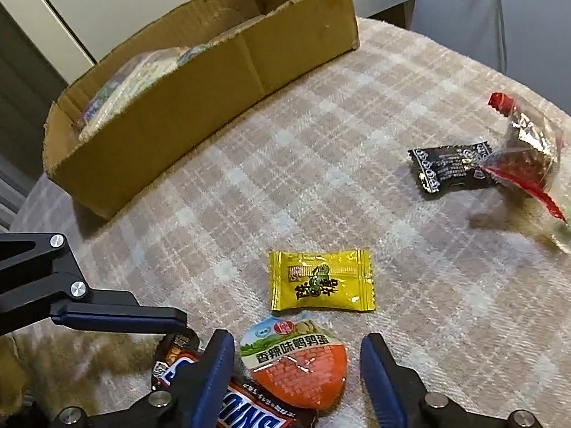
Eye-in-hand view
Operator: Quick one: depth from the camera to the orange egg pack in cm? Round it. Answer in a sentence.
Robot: Along the camera's viewing axis, the orange egg pack is 12 cm out.
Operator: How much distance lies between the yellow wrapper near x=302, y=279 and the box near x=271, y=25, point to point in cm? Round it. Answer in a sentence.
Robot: The straight-line distance between the yellow wrapper near x=302, y=279 and the box near x=271, y=25 is 16 cm.
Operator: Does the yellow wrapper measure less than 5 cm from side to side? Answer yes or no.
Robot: Yes
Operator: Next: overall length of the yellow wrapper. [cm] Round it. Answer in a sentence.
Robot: The actual length of the yellow wrapper is close to 5 cm.
